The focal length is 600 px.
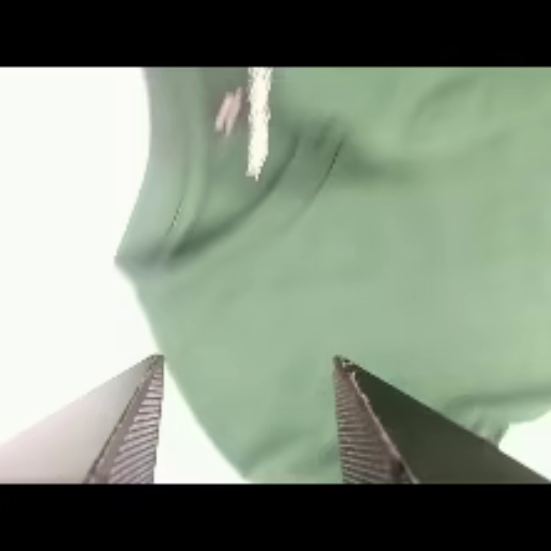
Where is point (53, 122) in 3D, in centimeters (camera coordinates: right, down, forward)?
(-9.1, -6.3, 24.2)

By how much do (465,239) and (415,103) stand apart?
92 mm

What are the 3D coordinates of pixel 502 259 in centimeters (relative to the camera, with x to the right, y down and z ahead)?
(13.5, -1.0, 36.0)

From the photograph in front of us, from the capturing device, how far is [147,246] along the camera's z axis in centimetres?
28.6

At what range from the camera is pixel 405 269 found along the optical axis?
0.342 m

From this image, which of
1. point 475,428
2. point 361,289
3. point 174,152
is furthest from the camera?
point 475,428

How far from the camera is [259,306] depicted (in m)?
0.325

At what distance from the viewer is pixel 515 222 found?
1.144 ft

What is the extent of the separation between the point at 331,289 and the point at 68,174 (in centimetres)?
15.2

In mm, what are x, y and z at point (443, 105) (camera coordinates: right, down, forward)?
(82, -83, 295)

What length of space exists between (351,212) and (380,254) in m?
0.035

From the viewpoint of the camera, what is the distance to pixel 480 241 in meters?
0.348

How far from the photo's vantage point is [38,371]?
300mm

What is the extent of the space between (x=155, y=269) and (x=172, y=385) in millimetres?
77

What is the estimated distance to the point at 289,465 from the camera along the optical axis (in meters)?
0.397

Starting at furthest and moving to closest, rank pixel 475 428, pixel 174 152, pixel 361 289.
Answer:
pixel 475 428, pixel 361 289, pixel 174 152

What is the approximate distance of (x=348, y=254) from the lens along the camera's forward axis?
0.325 meters

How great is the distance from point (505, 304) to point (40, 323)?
0.274m

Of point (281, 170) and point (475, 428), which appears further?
point (475, 428)

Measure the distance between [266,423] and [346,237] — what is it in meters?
0.132

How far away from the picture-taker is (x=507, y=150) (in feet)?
1.053

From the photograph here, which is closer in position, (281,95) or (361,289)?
(281,95)
